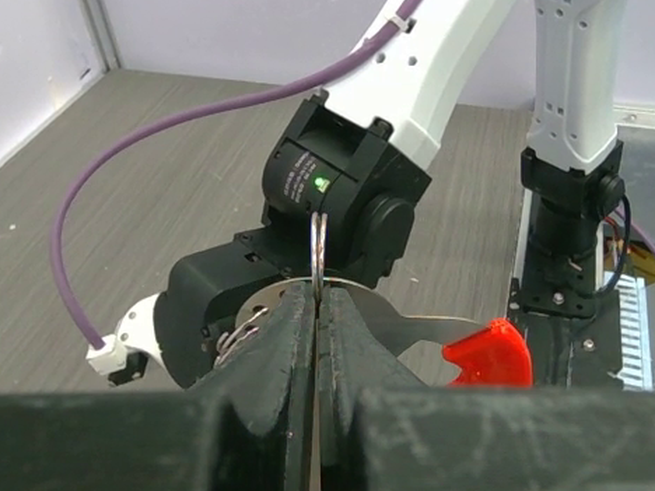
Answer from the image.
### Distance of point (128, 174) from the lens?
81.1 cm

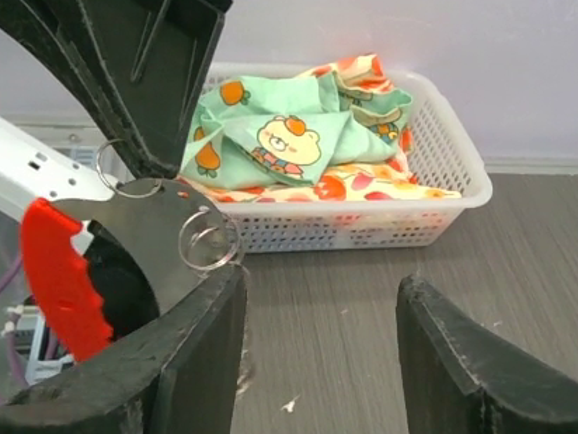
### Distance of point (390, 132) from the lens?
76.9 cm

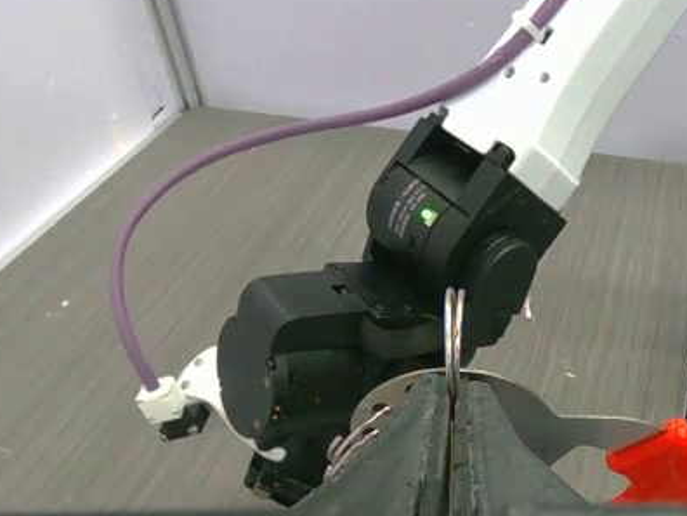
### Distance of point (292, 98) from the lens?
105.3 cm

